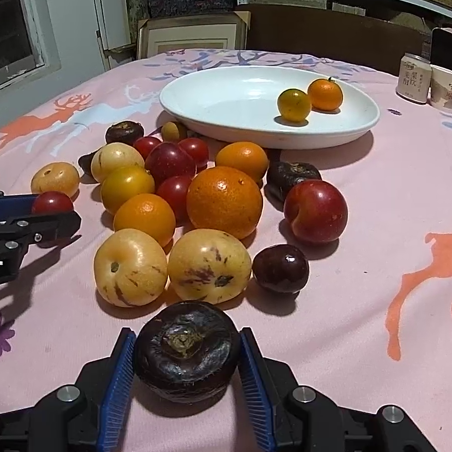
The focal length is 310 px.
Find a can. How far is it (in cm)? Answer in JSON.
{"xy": [414, 68], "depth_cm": 35.7}
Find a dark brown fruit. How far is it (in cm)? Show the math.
Position in the image: (186, 349)
Endpoints: (141, 328), (232, 373)
Apparent size = sqrt((232 - 141)^2 + (373 - 328)^2) = 102 px
Physical size: about 3.9 cm
Distance from the camera = focal length * physical size / apparent size = 310 * 3.9 / 102 = 11.9 cm
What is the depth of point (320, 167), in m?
0.25
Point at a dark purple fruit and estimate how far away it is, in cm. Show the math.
Position in the image: (281, 268)
Endpoints: (252, 268), (309, 268)
Apparent size = 309 - 252 = 57 px
Physical size: about 2.8 cm
Distance from the camera = focal length * physical size / apparent size = 310 * 2.8 / 57 = 15.2 cm
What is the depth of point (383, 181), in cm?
22.8
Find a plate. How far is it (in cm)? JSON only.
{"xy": [225, 104], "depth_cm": 35.4}
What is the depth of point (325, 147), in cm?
24.6
